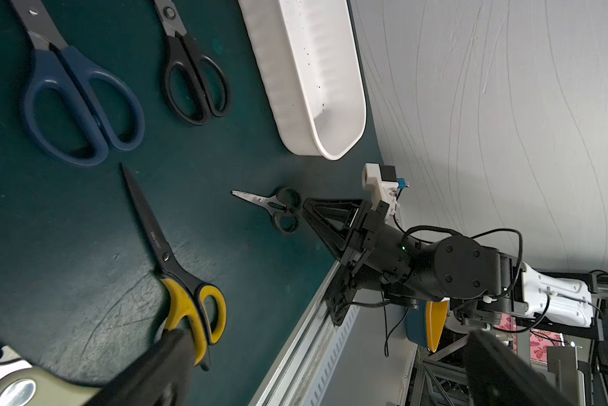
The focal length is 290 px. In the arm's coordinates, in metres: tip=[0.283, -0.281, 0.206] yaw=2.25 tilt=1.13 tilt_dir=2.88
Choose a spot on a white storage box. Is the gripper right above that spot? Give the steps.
White storage box: pixel (296, 10)
Spot straight below the gripper: (80, 281)
Offset right in the picture ≈ 0.220 m
Offset up in the picture ≈ 0.312 m
Picture right, in the arm's axes = (cos(yaw), sin(yaw)) = (cos(2.25), sin(2.25)) = (-0.628, 0.778)
Picture up, in the arm's axes = (-sin(yaw), cos(yaw)) = (-0.778, -0.628)
Move = offset right × picture right + offset up × picture up = 0.220 × (-0.628, 0.778) + 0.312 × (-0.778, -0.628) = (-0.381, -0.025) m
Target = tip + move = (0.283, -0.281) + (-0.381, -0.025) = (-0.098, -0.306) m
Distance to move = √((-0.381)² + (-0.025)²) = 0.382 m
Lined up (within 0.02 m)? 0.382 ≥ 0.02, so no
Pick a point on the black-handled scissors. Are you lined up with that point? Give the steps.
Black-handled scissors: pixel (282, 203)
Spot straight below the gripper: (80, 281)
Offset right in the picture ≈ 0.204 m
Offset up in the picture ≈ 0.055 m
Picture right, in the arm's axes = (cos(yaw), sin(yaw)) = (cos(2.25), sin(2.25)) = (-0.628, 0.778)
Picture up, in the arm's axes = (-sin(yaw), cos(yaw)) = (-0.778, -0.628)
Move = offset right × picture right + offset up × picture up = 0.204 × (-0.628, 0.778) + 0.055 × (-0.778, -0.628) = (-0.171, 0.124) m
Target = tip + move = (0.283, -0.281) + (-0.171, 0.124) = (0.112, -0.157) m
Distance to move = √((-0.171)² + 0.124²) = 0.211 m
Lined up (within 0.02 m)? 0.211 ≥ 0.02, so no
